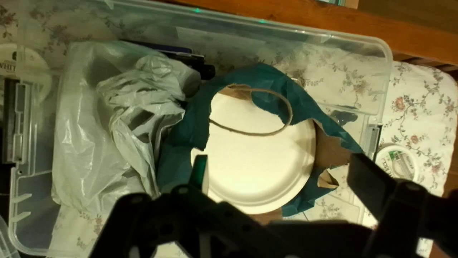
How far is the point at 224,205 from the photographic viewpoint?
0.098 meters

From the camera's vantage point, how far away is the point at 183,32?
0.514 meters

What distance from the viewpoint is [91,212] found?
17.15 inches

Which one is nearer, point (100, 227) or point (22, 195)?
point (22, 195)

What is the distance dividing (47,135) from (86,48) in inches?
6.16

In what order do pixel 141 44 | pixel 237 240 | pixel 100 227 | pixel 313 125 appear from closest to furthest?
1. pixel 237 240
2. pixel 313 125
3. pixel 141 44
4. pixel 100 227

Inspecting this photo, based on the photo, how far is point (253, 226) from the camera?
0.282 ft

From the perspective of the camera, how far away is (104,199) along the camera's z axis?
1.448ft

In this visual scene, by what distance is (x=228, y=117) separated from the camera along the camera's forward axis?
477 mm

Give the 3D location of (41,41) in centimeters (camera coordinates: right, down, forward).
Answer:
(-41.6, -19.6, 57.7)

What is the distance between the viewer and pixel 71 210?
0.645 metres

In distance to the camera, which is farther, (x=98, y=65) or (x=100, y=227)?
(x=100, y=227)

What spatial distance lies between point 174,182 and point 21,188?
23.1 centimetres

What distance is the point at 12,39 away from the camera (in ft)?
1.899

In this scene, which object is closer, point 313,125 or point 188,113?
point 188,113

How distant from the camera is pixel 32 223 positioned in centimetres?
41.4

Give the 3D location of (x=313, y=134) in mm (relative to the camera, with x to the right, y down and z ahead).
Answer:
(160, 7, 510)

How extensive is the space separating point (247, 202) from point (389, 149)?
44.5 centimetres

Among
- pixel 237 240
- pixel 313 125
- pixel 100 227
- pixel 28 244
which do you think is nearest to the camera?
pixel 237 240

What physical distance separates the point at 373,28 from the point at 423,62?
22.7 centimetres

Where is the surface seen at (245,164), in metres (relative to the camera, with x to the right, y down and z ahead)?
(0.028, 0.062, 0.489)

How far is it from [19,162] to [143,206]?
387 millimetres
